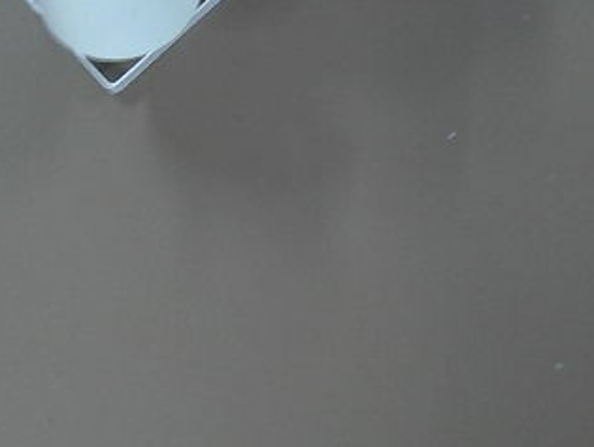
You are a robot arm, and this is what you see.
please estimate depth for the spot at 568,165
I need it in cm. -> approx. 51.3 cm
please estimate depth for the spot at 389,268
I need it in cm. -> approx. 49.8 cm
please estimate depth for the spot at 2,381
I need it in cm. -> approx. 47.2 cm
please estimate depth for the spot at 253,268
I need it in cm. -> approx. 49.1 cm
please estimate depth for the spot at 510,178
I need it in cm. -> approx. 51.0 cm
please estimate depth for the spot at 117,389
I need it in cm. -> approx. 47.8 cm
